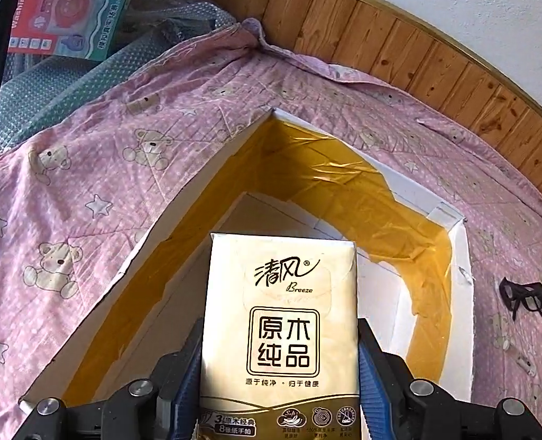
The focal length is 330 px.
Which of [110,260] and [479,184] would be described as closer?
[110,260]

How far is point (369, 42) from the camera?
2.025ft

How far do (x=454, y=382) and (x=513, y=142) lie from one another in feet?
2.381

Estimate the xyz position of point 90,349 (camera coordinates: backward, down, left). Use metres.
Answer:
(-0.156, 0.073, 0.105)

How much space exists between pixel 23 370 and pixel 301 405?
0.244 meters

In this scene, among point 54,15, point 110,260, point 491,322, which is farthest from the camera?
point 54,15

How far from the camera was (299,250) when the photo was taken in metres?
0.114

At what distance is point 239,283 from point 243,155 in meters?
0.206

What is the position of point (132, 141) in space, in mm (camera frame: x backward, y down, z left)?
(-368, -98, 169)

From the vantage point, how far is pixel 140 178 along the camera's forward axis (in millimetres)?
351

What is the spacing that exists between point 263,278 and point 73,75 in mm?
589

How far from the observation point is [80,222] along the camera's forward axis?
11.53 inches

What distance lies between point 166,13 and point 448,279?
0.636m

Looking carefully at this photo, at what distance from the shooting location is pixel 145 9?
50.4 centimetres

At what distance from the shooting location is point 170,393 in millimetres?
73

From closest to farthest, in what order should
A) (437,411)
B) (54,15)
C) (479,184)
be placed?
1. (437,411)
2. (54,15)
3. (479,184)

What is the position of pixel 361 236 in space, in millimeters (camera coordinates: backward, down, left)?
(-360, 18, -103)

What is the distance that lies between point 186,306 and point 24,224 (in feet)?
0.623

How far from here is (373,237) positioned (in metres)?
0.354

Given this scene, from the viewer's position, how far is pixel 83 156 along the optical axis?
326 mm

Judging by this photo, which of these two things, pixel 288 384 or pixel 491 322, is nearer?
pixel 288 384

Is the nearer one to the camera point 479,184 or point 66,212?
point 66,212

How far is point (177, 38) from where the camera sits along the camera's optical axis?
1.811ft
